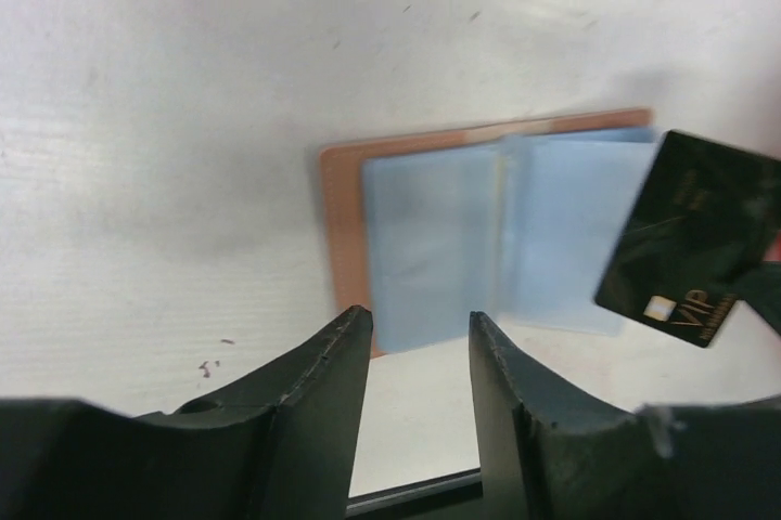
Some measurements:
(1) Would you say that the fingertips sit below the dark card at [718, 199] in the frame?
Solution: Yes.
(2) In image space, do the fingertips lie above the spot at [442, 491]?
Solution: Yes.
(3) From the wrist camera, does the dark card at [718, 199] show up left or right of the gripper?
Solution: Right.
